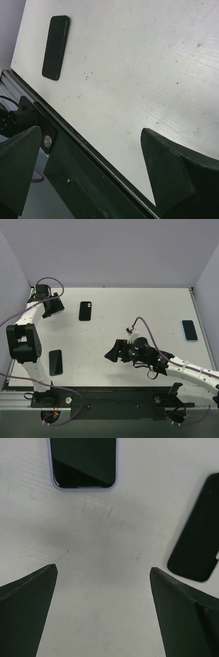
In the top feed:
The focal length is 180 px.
Q: camera to the black phone at (55,47) distance pls
A: I'd say 16.5 inches.
Q: State whether the black phone at (55,47) appears left or right of the gripper.
A: It's left for the black phone at (55,47).
